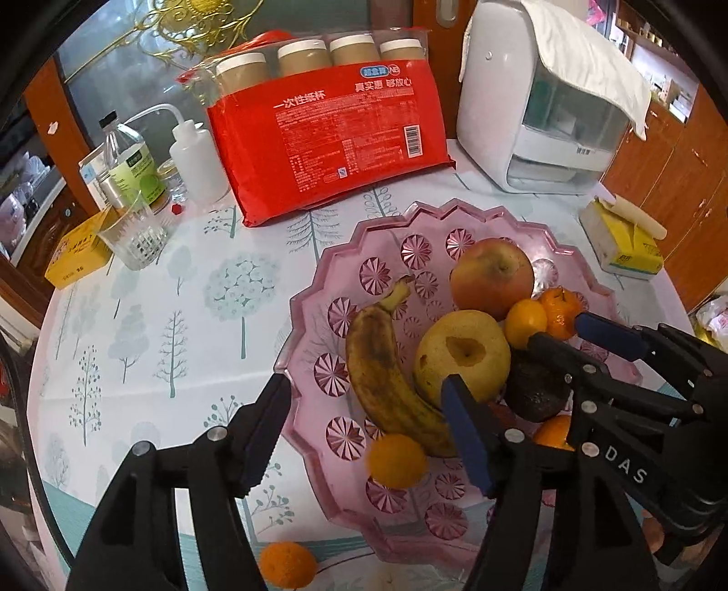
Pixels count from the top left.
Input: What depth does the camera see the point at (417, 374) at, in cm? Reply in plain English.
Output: From the lens, the point at (417, 374) is about 17.5 cm away.
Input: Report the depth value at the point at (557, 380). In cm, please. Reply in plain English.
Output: From the look of it, the point at (557, 380) is 15.5 cm from the camera.
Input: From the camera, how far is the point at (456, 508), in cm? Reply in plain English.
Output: In this image, the depth of the point at (456, 508) is roughly 13.6 cm.
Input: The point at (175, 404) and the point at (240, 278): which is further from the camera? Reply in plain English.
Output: Of the point at (175, 404) and the point at (240, 278), the more remote from the camera is the point at (240, 278).
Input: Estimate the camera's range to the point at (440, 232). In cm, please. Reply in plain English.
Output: From the lens, the point at (440, 232) is about 22.8 cm away.
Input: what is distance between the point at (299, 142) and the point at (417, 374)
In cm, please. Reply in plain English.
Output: In the real scene, the point at (299, 142) and the point at (417, 374) are separated by 24.5 cm, point to point.
